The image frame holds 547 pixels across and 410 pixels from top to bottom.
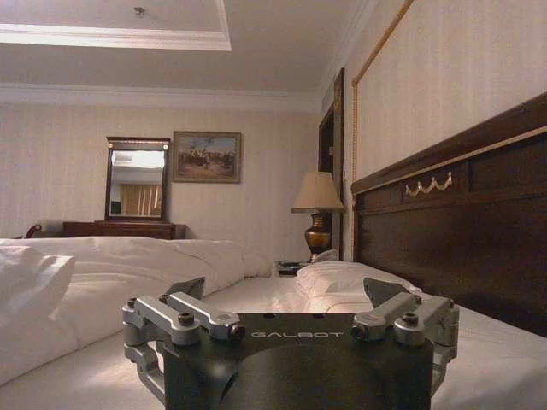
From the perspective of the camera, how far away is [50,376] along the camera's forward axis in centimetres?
59.9

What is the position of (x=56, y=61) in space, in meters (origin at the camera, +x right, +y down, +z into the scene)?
(-2.030, -1.388, 3.172)

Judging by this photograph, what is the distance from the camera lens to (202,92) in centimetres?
377.7

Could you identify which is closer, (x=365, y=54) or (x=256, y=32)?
(x=365, y=54)

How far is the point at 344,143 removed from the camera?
2652mm

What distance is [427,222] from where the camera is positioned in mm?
1202

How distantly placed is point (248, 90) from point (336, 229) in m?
1.963

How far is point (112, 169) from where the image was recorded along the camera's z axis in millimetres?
3682

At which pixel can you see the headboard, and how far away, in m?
(461, 222), 0.995 m

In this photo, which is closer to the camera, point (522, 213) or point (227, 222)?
point (522, 213)

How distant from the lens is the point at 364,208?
6.392ft

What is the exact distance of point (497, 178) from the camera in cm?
85.3

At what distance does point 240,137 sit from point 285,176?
2.183 feet

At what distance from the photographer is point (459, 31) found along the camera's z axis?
3.602 ft

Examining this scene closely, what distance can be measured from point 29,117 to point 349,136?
11.589ft

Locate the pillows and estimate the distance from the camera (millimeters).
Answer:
[350,278], 1313 millimeters

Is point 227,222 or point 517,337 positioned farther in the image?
point 227,222

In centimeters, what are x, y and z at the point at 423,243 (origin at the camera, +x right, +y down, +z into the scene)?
(56.5, 13.5, 123.1)

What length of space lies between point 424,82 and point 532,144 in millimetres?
693
